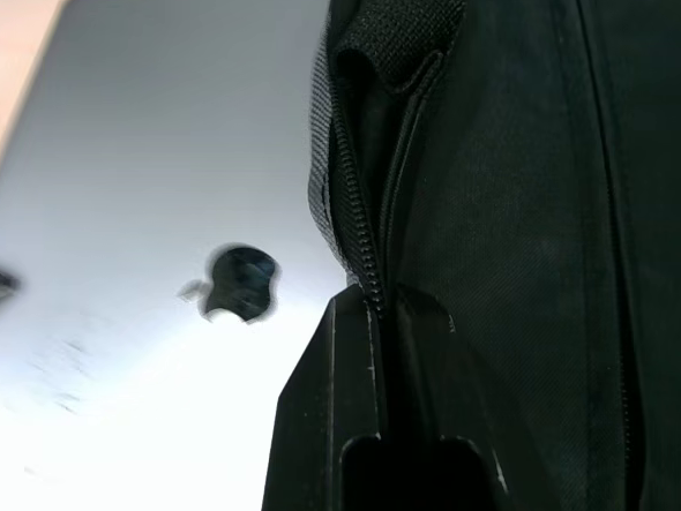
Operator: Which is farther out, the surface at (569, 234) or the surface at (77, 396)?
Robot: The farther one is the surface at (77, 396).
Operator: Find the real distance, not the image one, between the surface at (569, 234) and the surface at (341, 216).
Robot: The distance is about 6.3 centimetres.
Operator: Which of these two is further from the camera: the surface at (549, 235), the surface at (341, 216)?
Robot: Probably the surface at (549, 235).
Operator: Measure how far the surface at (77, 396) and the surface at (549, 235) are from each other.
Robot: The distance is about 16.1 centimetres.
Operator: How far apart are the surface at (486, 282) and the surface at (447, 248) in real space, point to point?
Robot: It comes to 1.1 centimetres.
